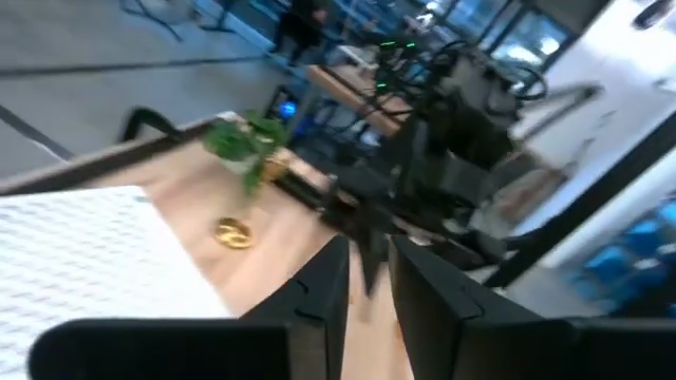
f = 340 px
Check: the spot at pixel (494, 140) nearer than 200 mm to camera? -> no
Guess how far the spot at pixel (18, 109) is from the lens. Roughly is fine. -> 163 cm
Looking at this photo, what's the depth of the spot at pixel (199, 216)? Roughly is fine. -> 59 cm
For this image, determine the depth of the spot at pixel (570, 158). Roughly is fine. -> 438 cm
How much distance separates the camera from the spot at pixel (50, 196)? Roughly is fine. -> 30 cm
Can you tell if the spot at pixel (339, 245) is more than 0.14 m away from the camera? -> no
